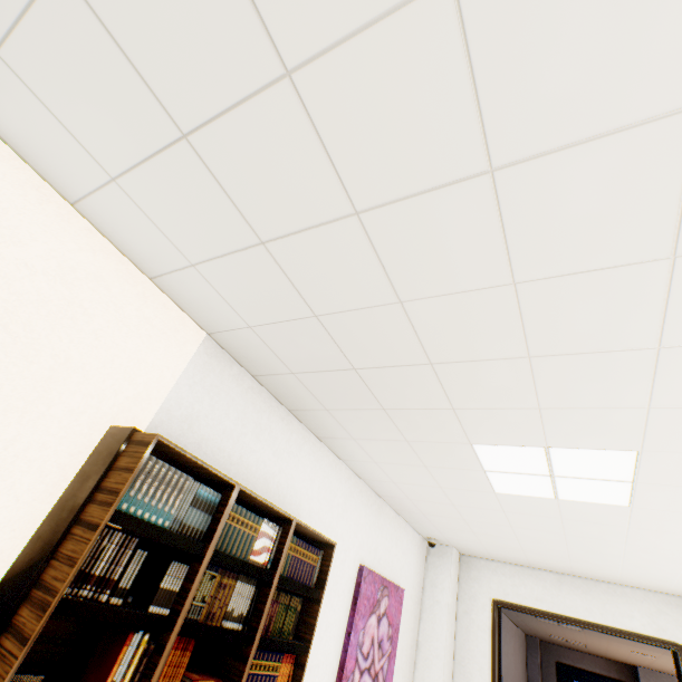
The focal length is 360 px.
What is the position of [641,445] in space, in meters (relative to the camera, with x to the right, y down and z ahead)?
(1.79, 0.62, 2.11)

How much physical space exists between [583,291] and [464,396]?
981 millimetres

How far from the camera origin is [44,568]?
4.64 ft

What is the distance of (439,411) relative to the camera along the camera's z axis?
7.94 ft

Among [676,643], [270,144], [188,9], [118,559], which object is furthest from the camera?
[676,643]

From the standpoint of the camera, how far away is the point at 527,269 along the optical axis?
1399mm

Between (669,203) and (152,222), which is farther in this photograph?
(152,222)

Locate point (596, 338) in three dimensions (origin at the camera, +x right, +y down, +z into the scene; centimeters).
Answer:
(114, -1, 158)

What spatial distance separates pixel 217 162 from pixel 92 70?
479 millimetres

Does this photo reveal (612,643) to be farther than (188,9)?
Yes

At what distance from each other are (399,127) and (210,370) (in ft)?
6.24

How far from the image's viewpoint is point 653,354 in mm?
1558

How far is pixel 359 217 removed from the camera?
142cm

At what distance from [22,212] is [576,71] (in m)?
2.19

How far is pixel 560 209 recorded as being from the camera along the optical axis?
1187 millimetres

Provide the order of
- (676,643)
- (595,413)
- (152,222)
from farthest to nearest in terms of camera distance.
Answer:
(676,643)
(595,413)
(152,222)

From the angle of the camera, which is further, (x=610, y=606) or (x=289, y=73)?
(x=610, y=606)

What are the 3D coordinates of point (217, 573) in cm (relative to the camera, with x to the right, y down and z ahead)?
(-66, 125, 194)

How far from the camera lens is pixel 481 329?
1721mm

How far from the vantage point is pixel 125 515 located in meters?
1.54

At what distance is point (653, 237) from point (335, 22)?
120cm

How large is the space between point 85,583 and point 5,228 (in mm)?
1534

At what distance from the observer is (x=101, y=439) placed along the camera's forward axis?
1822mm
